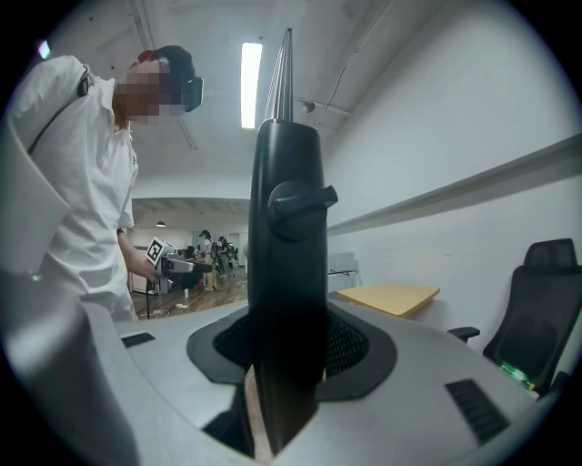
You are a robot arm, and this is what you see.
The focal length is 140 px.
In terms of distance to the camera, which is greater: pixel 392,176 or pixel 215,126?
pixel 215,126

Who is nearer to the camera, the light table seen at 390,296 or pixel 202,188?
the light table seen at 390,296

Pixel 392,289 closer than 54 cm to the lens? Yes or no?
no

